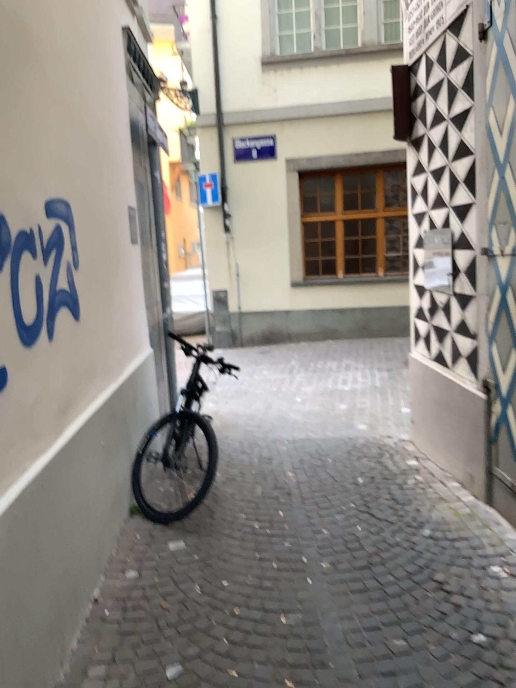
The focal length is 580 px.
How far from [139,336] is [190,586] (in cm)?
220

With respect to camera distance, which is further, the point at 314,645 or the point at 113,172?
the point at 113,172

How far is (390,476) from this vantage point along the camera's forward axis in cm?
404

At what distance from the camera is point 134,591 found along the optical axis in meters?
2.67

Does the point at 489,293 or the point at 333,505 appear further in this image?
the point at 333,505

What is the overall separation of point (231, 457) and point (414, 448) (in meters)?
1.43

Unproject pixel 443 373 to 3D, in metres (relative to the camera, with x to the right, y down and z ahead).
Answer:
(1.25, 0.22, 3.95)

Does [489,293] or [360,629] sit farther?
[489,293]

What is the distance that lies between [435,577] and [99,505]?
5.41ft

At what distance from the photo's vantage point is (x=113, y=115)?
3.84 m

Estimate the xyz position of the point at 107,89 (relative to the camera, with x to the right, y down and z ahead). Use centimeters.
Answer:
(-96, -161, 368)

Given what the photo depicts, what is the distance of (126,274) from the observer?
4074mm

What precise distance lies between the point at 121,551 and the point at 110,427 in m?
0.65

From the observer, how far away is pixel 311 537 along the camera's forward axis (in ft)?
10.6

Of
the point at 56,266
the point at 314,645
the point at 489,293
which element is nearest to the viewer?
the point at 314,645

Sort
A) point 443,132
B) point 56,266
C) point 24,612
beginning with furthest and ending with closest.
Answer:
point 443,132
point 56,266
point 24,612

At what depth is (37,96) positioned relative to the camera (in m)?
2.36

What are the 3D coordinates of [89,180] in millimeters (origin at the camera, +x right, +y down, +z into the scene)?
(-933, -887, 3180)

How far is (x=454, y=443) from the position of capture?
12.4 feet

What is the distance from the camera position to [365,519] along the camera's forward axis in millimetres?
3416

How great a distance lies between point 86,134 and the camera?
10.4 ft

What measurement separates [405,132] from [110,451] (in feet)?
10.3

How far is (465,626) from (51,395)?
1911 millimetres
